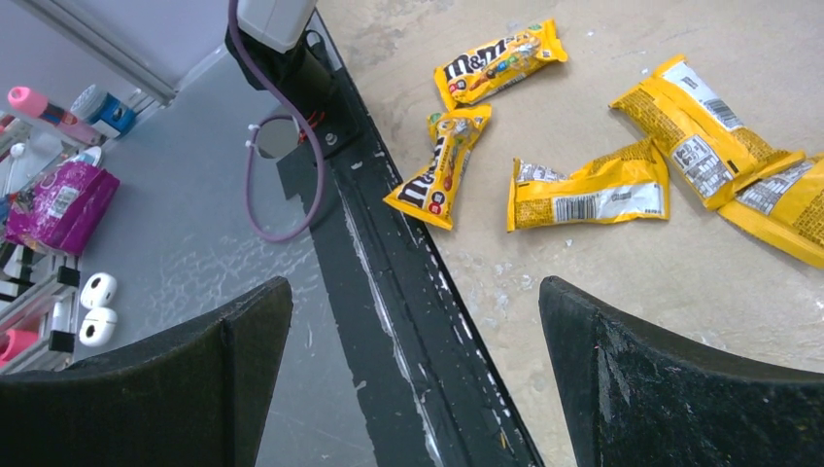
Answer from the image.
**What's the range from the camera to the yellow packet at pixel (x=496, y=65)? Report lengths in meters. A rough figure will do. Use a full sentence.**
The camera sees the yellow packet at pixel (x=496, y=65) at a depth of 0.40 m.

